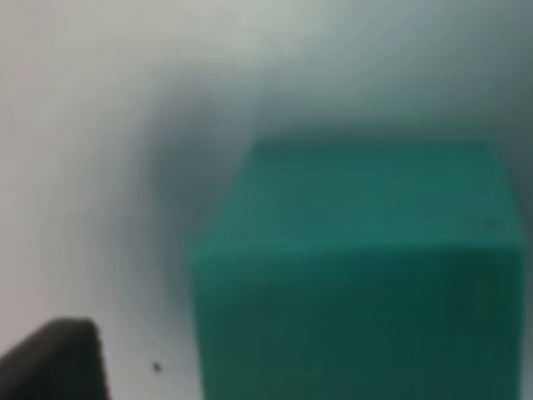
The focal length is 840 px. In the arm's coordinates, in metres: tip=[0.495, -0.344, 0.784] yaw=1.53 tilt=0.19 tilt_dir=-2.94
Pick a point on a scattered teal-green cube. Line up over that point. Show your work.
Scattered teal-green cube: pixel (356, 303)
Spot straight below the gripper: (405, 347)
Offset right in the picture ~ -0.007 m
Offset up in the picture ~ 0.013 m
Picture right, in the arm's axes = (cos(yaw), sin(yaw)) = (cos(1.53), sin(1.53)) = (0.041, 0.999)
Picture up, in the arm's axes = (-sin(yaw), cos(yaw)) = (-0.999, 0.041)
Move = offset right * picture right + offset up * picture up = -0.007 * (0.041, 0.999) + 0.013 * (-0.999, 0.041) = (-0.013, -0.006) m
Target = tip + move = (0.495, -0.344) + (-0.013, -0.006) = (0.482, -0.350) m
Distance to move = sqrt((-0.013)**2 + (-0.006)**2) = 0.014 m
Lined up already (within 0.02 m)? 0.014 < 0.02, so yes
